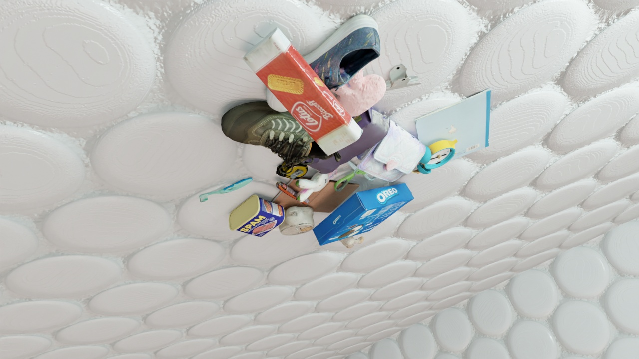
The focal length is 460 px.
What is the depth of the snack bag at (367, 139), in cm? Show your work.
Edge pixels: (315, 169), (384, 115)
Real size ≈ 18.9 cm
Apparent size = √((384 - 315)² + (169 - 115)²) = 88 px
Distance from the camera = focal length · real size / apparent size = 460 · 18.9 / 88 = 98.8 cm
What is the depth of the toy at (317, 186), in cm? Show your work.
Edge pixels: (295, 185), (336, 170)
Real size ≈ 10.5 cm
Apparent size = √((336 - 295)² + (185 - 170)²) = 44 px
Distance from the camera = focal length · real size / apparent size = 460 · 10.5 / 44 = 109.8 cm
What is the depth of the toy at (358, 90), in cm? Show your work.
Edge pixels: (342, 105), (383, 77)
Real size ≈ 9.3 cm
Apparent size = √((383 - 342)² + (105 - 77)²) = 50 px
Distance from the camera = focal length · real size / apparent size = 460 · 9.3 / 50 = 85.6 cm
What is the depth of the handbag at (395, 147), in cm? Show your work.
Edge pixels: (410, 133), (376, 177)
Real size ≈ 12.9 cm
Apparent size = √((410 - 376)² + (177 - 133)²) = 56 px
Distance from the camera = focal length · real size / apparent size = 460 · 12.9 / 56 = 106.0 cm
